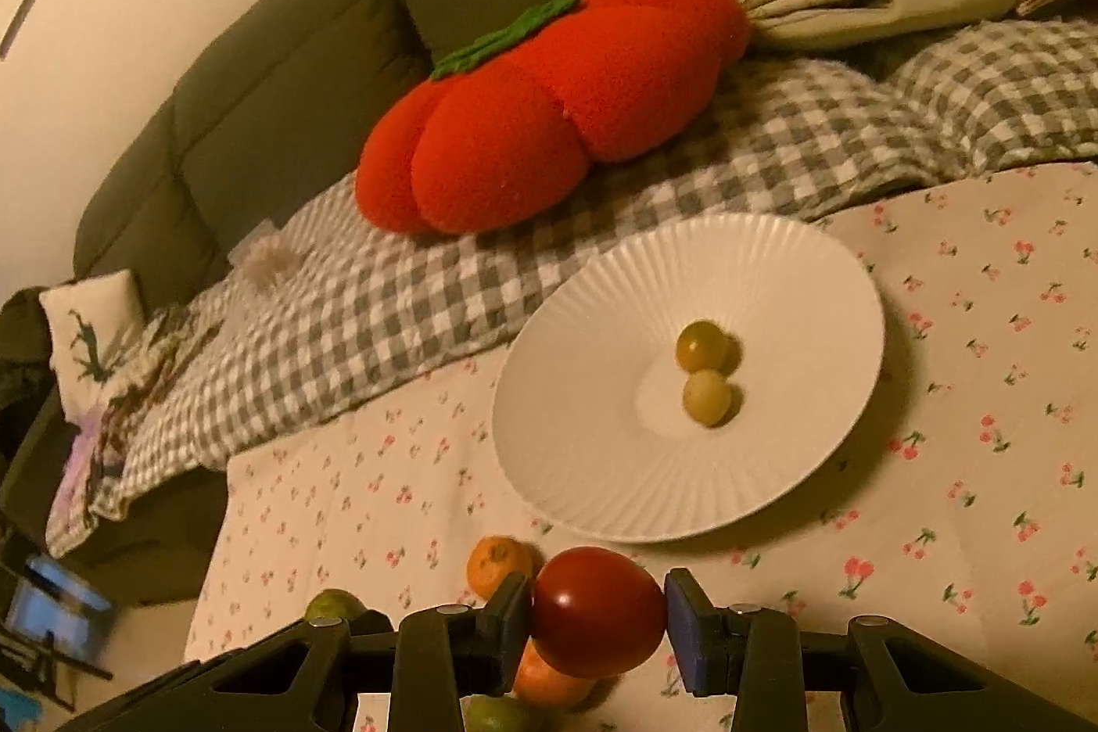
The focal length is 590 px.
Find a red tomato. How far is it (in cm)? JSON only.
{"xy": [600, 614], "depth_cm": 12.4}
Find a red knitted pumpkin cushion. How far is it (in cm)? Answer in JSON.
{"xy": [491, 141], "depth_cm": 33.7}
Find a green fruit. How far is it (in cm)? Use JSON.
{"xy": [509, 719], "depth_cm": 23.4}
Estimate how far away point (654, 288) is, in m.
0.347
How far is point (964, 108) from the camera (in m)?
0.310
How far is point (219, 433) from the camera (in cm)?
52.7
